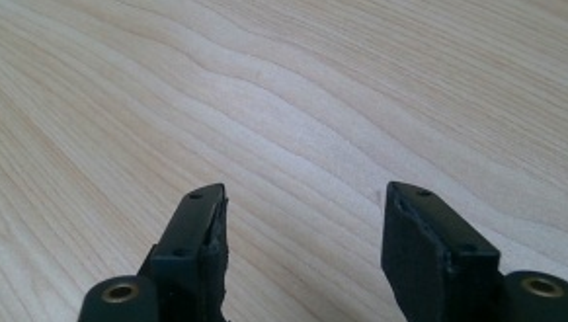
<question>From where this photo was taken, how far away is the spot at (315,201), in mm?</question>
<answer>roughly 156 millimetres</answer>
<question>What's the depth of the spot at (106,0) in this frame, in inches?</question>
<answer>roughly 8.8 inches</answer>
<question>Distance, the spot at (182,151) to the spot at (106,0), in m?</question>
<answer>roughly 0.108 metres</answer>
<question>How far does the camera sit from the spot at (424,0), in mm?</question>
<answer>roughly 197 millimetres</answer>
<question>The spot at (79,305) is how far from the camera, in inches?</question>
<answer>roughly 5.7 inches</answer>
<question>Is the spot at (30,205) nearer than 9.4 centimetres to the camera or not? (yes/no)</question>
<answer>no</answer>
